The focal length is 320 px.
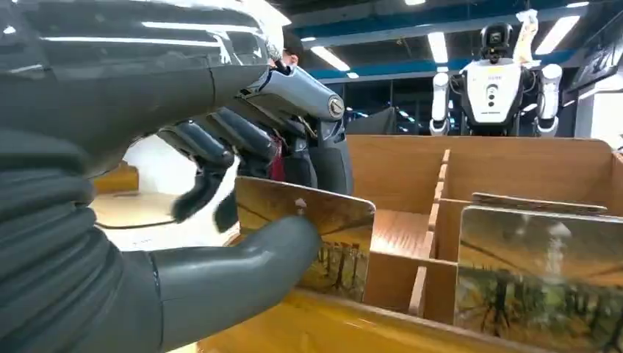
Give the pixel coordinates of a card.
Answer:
(324, 220)

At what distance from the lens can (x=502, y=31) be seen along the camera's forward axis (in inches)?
72.42
